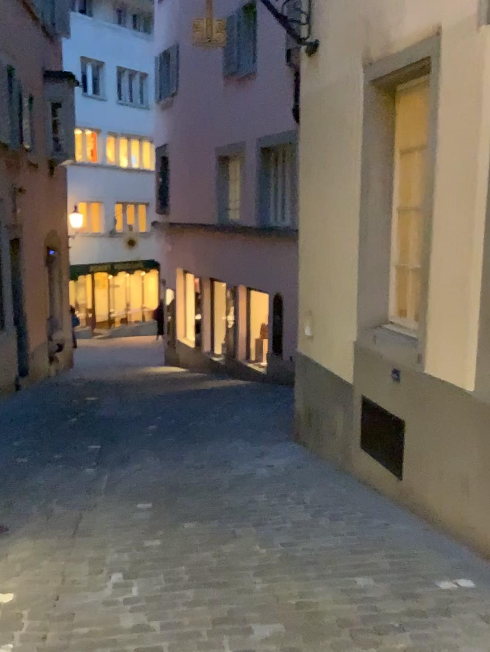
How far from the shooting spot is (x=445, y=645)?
2998 millimetres

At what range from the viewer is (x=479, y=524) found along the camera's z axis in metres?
4.13

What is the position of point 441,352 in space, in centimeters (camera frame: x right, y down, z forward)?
(111, 15, 459)

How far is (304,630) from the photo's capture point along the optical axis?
318cm

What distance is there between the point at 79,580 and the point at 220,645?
3.27 ft

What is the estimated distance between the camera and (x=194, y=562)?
4074mm

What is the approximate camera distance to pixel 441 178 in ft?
15.0

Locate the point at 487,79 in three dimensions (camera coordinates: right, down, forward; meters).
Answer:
(1.18, -1.20, 4.01)

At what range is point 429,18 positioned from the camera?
469cm

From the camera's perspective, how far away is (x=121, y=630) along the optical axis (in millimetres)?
3193

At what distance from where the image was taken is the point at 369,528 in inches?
182

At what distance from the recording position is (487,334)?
4.13m

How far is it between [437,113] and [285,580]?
268cm

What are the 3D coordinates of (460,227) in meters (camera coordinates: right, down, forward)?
(1.15, -0.52, 4.36)
